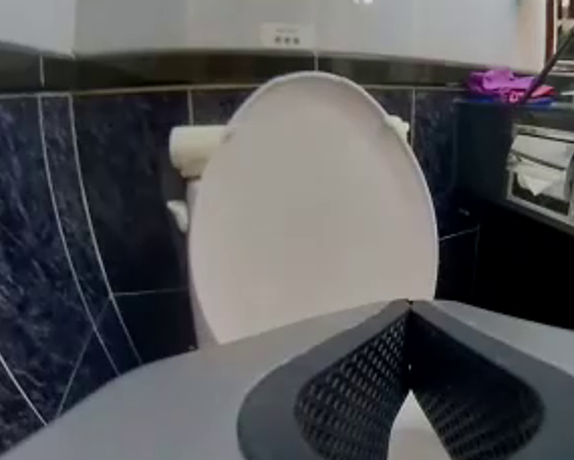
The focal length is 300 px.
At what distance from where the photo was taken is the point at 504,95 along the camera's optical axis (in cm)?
46.9

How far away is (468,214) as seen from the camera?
73.5 centimetres

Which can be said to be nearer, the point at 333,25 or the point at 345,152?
the point at 345,152

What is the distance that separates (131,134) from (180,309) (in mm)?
378

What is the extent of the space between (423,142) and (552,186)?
31.7 centimetres

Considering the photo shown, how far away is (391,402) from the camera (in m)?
0.097

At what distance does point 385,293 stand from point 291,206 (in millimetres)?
195

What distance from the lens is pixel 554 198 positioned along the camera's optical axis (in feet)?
1.286

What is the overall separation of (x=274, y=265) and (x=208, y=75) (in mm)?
359

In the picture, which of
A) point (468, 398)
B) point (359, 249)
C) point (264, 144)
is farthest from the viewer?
point (359, 249)

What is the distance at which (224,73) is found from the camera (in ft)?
1.756

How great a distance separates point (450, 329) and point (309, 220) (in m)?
0.358

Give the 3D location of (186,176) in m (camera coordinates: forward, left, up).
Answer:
(0.500, 0.160, 0.078)

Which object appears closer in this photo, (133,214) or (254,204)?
(254,204)

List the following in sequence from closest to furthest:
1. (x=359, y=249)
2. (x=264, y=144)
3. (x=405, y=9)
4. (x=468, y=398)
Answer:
(x=468, y=398) → (x=264, y=144) → (x=359, y=249) → (x=405, y=9)

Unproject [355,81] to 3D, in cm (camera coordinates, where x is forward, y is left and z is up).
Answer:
(56.2, -12.5, 29.8)

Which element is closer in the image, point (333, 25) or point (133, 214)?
point (333, 25)

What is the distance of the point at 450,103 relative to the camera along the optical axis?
1.970 ft

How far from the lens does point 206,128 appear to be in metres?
0.532

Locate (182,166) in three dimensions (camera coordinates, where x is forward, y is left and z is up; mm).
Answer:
(522, 176, 98)

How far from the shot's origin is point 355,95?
39.8cm

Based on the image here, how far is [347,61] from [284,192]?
32.6cm

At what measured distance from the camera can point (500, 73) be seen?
53.9 cm
